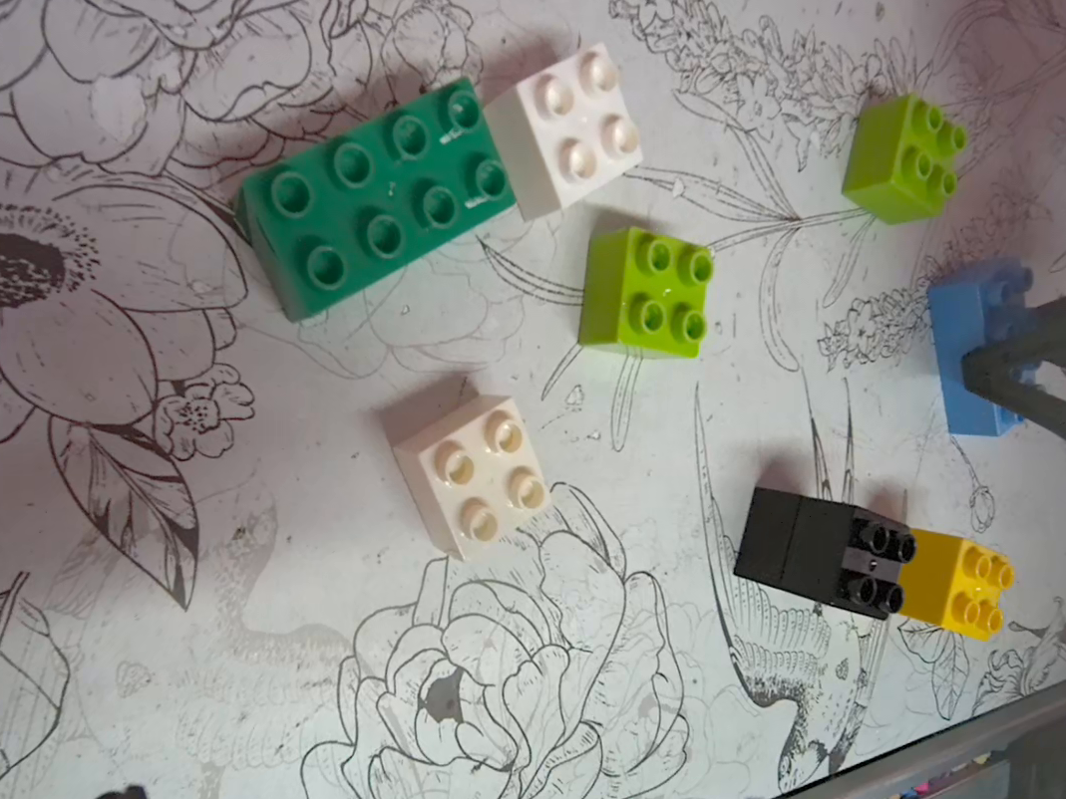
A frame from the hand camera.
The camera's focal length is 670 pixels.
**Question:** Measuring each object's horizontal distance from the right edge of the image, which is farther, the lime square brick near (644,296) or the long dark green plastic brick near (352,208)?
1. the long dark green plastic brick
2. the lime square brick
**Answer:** 1.

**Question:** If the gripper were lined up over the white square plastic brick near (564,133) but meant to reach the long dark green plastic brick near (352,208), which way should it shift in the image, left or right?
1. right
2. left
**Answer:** 2.

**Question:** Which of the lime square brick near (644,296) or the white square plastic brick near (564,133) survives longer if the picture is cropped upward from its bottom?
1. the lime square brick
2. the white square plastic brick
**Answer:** 2.

